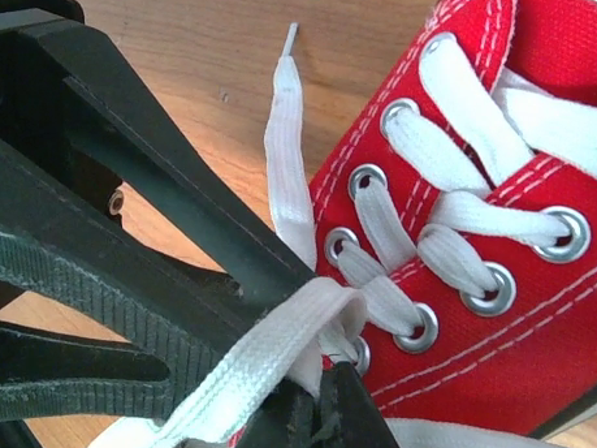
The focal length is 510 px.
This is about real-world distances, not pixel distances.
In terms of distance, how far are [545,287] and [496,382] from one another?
0.020m

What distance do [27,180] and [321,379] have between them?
55 millimetres

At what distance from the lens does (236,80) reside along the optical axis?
20.8 centimetres

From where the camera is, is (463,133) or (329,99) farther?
(329,99)

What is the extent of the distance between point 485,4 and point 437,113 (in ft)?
0.078

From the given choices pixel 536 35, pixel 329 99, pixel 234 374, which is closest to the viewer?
pixel 234 374

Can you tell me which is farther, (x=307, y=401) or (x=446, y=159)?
(x=446, y=159)

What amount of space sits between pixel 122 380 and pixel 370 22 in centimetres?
13.7

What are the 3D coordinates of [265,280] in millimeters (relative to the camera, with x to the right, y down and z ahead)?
(-6, 11, 98)

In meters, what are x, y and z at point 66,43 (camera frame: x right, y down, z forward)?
(-0.047, -0.037, 0.103)

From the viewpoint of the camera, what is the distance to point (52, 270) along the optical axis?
7.4cm

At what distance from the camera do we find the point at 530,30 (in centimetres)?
9.8

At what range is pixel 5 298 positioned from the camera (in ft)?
0.421

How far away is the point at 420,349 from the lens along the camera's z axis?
9.8cm

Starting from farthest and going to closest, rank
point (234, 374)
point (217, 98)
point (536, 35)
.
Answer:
point (217, 98) > point (536, 35) > point (234, 374)

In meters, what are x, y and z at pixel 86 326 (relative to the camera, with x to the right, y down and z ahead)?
(-0.107, 0.051, 0.260)

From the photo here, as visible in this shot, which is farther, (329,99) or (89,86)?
(329,99)

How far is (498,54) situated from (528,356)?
58 mm

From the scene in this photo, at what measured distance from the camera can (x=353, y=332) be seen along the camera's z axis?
0.099 m

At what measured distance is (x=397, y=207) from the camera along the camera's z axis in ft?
0.357

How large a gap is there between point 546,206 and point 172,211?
0.070 meters

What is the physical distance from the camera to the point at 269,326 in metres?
0.081

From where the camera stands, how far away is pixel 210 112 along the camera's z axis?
216mm
